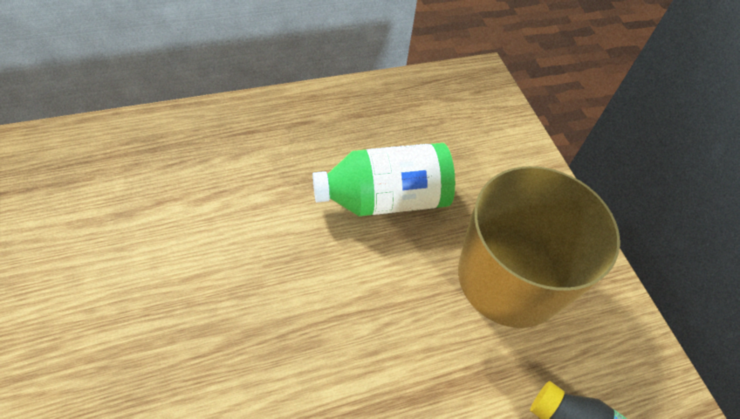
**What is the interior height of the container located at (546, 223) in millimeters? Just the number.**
100

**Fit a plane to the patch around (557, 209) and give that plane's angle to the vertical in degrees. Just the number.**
5

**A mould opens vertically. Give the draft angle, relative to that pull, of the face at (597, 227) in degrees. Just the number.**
4

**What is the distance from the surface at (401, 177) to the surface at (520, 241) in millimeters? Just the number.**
148

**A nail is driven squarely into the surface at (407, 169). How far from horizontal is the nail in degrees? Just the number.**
69

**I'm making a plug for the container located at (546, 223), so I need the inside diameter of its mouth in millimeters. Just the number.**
119

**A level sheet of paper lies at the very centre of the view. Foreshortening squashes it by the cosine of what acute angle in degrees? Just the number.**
34

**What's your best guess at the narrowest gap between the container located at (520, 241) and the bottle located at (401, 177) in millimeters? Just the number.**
33

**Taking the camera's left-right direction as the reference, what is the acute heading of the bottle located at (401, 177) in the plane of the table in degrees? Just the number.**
10

